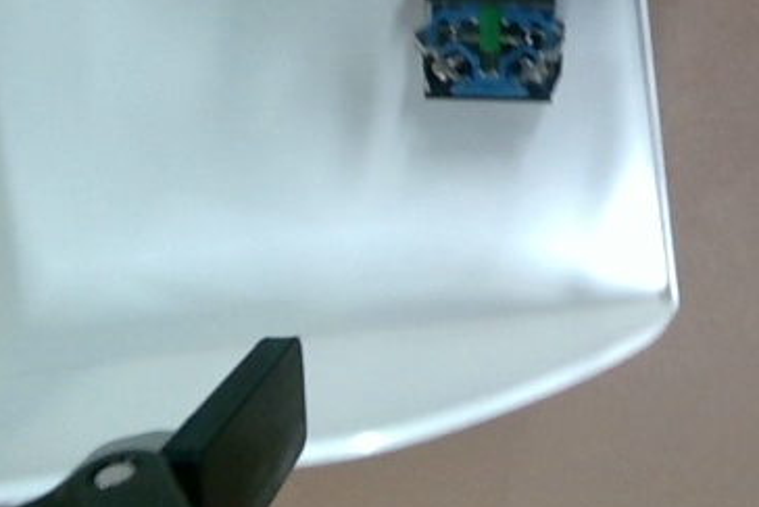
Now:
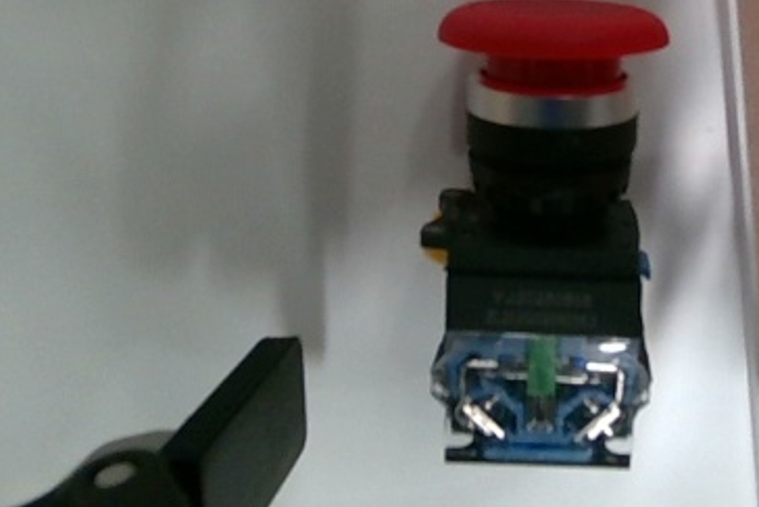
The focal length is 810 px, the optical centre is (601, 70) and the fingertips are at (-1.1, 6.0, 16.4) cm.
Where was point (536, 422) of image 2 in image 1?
[487, 72]
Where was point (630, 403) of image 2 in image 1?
[551, 58]
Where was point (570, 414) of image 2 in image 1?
[510, 64]
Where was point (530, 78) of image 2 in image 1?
out of view
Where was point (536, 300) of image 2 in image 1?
out of view
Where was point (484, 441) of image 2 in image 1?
[452, 85]
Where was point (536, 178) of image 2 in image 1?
out of view
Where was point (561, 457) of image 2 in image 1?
[506, 94]
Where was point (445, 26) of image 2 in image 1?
out of view
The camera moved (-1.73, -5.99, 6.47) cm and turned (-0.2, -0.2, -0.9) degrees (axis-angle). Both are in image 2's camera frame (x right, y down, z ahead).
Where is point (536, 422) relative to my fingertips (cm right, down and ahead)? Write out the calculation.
Same point in image 1: (487, 72)
Lens distortion: small
Corrected for the turn = (487, 72) rotated by (0.2, 0.2, 0.9) degrees = (490, 67)
Parallax in y = 67 - 422 = -355 px
Pixels from centre = 67 - 70 = -3 px
Depth = (focal length * move down - pixels from centre * move ahead) / parallax = (810 * (-5.99) - (-3) * 6.47) / (-355) = (-4851.9 - (-19.41)) / (-355) = -4832.49 / (-355) = 13.6 cm
Right of the camera = (x - centre x) * depth / focal length = (536 - 601) * 13.6 / 810 = -1.1 cm
Down from the camera = (y - centre y) * depth / focal length = (422 - 70) * 13.6 / 810 = 5.9 cm
Offset = (right, down, depth) - fingertips = (-1.1, 5.9, 13.6) - (-1.1, 6.0, 16.4) = (0.0, -0.1, -2.8) cm
Between the fingers? maybe
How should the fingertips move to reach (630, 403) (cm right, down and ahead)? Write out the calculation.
Same point in image 1: (551, 58)
Lens distortion: small
Corrected for the turn = (551, 58) rotated by (0.2, 0.2, 0.9) degrees = (554, 54)
Parallax in y = 54 - 403 = -349 px
Pixels from centre = 54 - 70 = -16 px
Depth = (focal length * move down - pixels from centre * move ahead) / parallax = (810 * (-5.99) - (-16) * 6.47) / (-349) = (-4851.9 - (-103.52)) / (-349) = -4748.38 / (-349) = 13.6 cm
Right of the camera = (x - centre x) * depth / focal length = (630 - 601) * 13.6 / 810 = 0.5 cm
Down from the camera = (y - centre y) * depth / focal length = (403 - 70) * 13.6 / 810 = 5.6 cm
Offset = (right, down, depth) - fingertips = (0.5, 5.6, 13.6) - (-1.1, 6.0, 16.4) = (1.6, -0.4, -2.8) cm
Between the fingers? maybe
